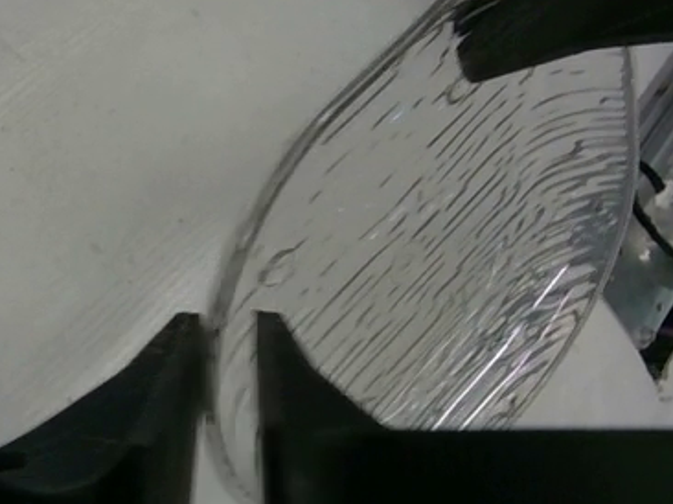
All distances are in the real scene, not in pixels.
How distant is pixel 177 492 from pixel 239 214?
0.996ft

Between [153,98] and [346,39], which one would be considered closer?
[153,98]

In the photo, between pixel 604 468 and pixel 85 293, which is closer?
pixel 604 468

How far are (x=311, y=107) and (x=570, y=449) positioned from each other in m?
0.406

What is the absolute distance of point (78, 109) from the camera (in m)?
0.353

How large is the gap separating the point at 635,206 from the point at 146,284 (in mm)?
380

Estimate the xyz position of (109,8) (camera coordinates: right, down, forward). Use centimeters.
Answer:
(-11.9, -12.8, 36.5)

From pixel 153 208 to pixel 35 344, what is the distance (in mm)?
92

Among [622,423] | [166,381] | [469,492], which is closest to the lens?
[469,492]

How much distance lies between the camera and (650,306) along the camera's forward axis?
1.871 ft

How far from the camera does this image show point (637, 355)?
56.4cm

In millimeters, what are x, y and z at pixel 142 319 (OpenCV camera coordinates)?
(-101, 35, 364)

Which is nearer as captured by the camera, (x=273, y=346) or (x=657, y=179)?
(x=273, y=346)

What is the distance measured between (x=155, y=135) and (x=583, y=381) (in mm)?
349

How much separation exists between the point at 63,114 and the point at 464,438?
35.3 cm

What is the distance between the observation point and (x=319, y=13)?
17.22 inches

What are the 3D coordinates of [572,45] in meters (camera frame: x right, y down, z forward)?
(0.051, -0.045, 0.163)

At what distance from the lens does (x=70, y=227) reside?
34.7 centimetres

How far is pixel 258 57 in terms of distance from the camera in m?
0.412

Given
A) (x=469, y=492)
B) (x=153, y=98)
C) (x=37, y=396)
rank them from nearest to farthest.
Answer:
(x=469, y=492), (x=37, y=396), (x=153, y=98)

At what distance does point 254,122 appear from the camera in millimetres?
408

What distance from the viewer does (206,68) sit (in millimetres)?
394

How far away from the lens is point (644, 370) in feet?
1.868
